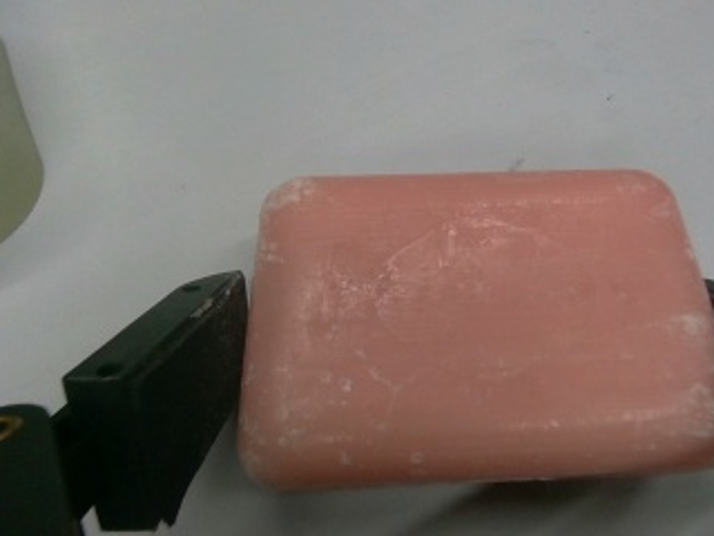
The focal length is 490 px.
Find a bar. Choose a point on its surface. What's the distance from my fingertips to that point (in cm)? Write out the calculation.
Where the fingertips would meet: at (452, 300), depth ≈ 11.4 cm
Bar: at (485, 329), depth ≈ 6.9 cm
Forward = object depth − fingertip depth = 6.9 − 11.4 = -4.5 cm
Right of the fingertips ≈ 0.1 cm
Down from the fingertips ≈ 0.1 cm
Straight-line distance = √(forward² + right² + down²) = √((-4.5)² + 0.1² + 0.1²) = 4.5 cm
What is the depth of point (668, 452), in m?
0.064
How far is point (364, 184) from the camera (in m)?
0.078
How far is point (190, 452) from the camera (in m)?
0.070
